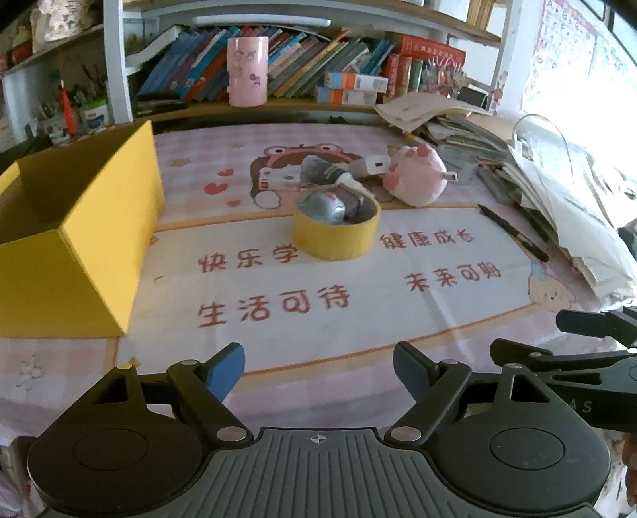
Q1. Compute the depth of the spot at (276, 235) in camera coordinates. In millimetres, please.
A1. 315 millimetres

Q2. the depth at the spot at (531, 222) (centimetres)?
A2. 40.5 centimetres

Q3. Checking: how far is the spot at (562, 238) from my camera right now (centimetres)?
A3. 32.3 centimetres

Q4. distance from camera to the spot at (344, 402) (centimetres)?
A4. 19.9 centimetres

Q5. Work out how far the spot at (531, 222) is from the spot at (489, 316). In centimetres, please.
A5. 26.9 centimetres

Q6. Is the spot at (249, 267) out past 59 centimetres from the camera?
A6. no

